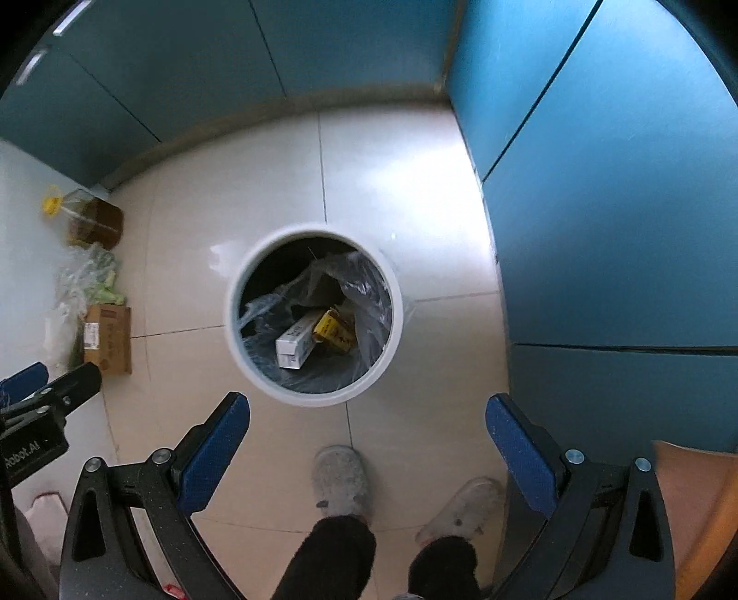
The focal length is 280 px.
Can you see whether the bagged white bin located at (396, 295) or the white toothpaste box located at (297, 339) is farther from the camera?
white toothpaste box
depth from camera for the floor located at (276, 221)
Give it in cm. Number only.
64.1
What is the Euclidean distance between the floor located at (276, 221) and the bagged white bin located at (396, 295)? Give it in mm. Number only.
439
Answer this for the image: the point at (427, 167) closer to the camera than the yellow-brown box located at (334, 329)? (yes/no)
no
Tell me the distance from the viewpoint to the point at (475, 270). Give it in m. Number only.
0.618
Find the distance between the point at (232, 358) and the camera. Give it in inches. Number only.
24.6
